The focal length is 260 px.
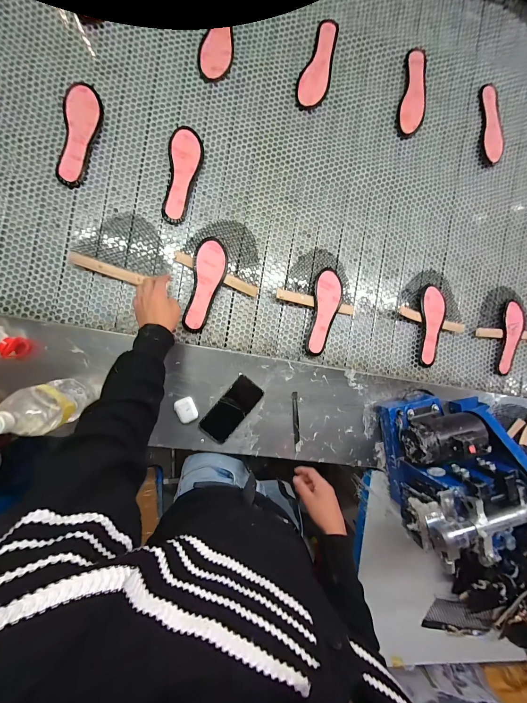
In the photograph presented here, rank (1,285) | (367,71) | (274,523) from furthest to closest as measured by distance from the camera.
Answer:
(367,71) > (1,285) > (274,523)

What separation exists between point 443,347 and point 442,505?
17.23 inches

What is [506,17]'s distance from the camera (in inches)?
31.68

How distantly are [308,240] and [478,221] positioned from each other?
1.738ft

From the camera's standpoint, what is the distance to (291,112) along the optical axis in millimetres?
702

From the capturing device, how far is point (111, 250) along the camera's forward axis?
0.625 meters

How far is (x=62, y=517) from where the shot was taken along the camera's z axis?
19.1 cm

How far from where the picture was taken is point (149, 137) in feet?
2.119

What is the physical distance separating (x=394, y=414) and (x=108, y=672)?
0.662m

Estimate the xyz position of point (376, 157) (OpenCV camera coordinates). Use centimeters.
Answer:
(31.2, -53.2, 73.7)

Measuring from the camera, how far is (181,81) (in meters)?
0.659

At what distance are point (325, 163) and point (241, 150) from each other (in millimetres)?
221

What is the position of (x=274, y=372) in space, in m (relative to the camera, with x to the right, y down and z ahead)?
(0.029, 0.056, 0.660)

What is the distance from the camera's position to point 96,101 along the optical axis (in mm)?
617

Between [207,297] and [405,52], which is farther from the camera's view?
[405,52]

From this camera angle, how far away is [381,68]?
0.747 metres

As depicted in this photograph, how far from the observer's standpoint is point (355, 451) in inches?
27.41

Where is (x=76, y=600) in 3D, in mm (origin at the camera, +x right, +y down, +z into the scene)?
(-96, 129, 132)

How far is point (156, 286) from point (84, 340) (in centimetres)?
23.0

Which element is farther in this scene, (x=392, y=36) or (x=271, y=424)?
(x=392, y=36)

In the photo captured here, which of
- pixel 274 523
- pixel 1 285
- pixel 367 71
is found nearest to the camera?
pixel 274 523

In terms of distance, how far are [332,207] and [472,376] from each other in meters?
0.634

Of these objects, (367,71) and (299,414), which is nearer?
(299,414)
